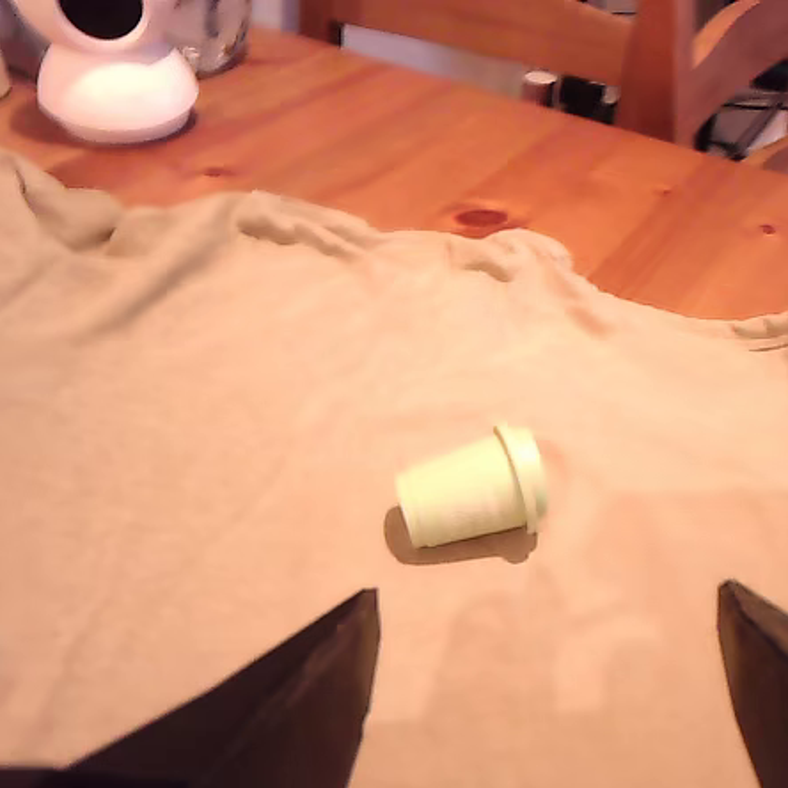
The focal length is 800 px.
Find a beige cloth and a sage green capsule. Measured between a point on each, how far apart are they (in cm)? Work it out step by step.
Beige cloth: pixel (206, 446), depth ~ 27.2 cm
Sage green capsule: pixel (472, 496), depth ~ 23.8 cm
Difference in the image plane ~ 9.3 cm
Depth difference = 27.2 - 23.8 = 3.4 cm
Straight-line distance = sqrt(difference in the image plane**2 + depth difference**2) = sqrt(9.3**2 + 3.4**2) = 9.9 cm
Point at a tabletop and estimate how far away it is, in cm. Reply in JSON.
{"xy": [650, 178], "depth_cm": 45.9}
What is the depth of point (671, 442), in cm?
28.9
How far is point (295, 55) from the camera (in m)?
0.564
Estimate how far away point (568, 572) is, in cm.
24.6
